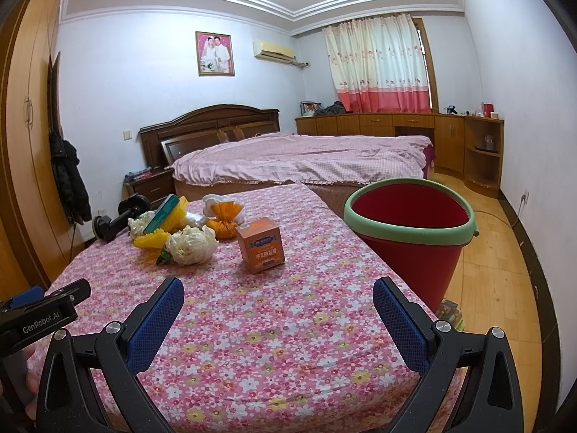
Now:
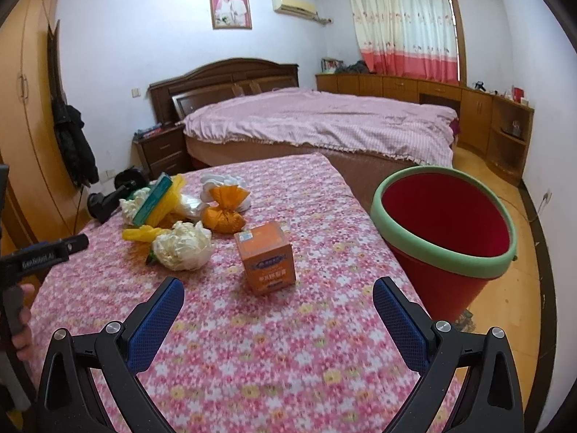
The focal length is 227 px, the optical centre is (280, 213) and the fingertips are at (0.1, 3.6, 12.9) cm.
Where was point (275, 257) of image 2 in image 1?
[267, 237]
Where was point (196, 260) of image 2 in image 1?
[204, 252]
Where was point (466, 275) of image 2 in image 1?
[427, 243]
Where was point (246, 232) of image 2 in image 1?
[244, 225]
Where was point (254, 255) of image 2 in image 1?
[252, 235]
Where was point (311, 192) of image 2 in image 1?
[293, 208]
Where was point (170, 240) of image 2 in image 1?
[181, 238]
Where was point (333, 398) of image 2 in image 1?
[324, 333]
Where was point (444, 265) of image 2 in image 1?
[408, 239]
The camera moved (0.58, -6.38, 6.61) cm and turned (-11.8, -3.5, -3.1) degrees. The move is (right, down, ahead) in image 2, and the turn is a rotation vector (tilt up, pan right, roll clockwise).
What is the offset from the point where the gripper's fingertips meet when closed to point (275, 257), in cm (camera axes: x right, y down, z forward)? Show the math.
Match in image 1: (267, 237)
Lens distortion: small
With the camera's turn undone = (267, 237) rotated by (11.8, 3.5, 3.1) degrees = (281, 190)
Disparity in y = 190 - 257 = -67 px
Pixels from centre = 190 - 213 = -23 px
Depth = (focal length * move down - pixels from centre * move ahead) / disparity = (227 * (-6.38) - (-23) * 6.61) / (-67) = (-1448.26 - (-152.03)) / (-67) = -1296.23 / (-67) = 19.3 cm
Right of the camera = (x - centre x) * depth / focal length = (275 - 280) * 19.3 / 227 = -0.4 cm
Down from the camera = (y - centre y) * depth / focal length = (257 - 213) * 19.3 / 227 = 3.7 cm
From the fingertips = (right, down, depth) - fingertips = (-0.4, 3.7, 19.3) - (0.1, 3.6, 12.9) = (-0.5, 0.1, 6.4) cm
Between the fingers? no
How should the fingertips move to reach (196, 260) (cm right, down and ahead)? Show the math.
Match in image 1: (204, 252)
Lens distortion: small
With the camera's turn undone = (204, 252) rotated by (11.8, 3.5, 3.1) degrees = (219, 201)
Disparity in y = 201 - 260 = -59 px
Pixels from centre = 201 - 213 = -12 px
Depth = (focal length * move down - pixels from centre * move ahead) / disparity = (227 * (-6.38) - (-12) * 6.61) / (-59) = (-1448.26 - (-79.32)) / (-59) = -1368.94 / (-59) = 23.2 cm
Right of the camera ~ -9.2 cm
Down from the camera ~ 5.2 cm
From the fingertips = (right, down, depth) - fingertips = (-9.2, 5.2, 23.2) - (0.1, 3.6, 12.9) = (-9.3, 1.6, 10.3) cm
Between the fingers? no
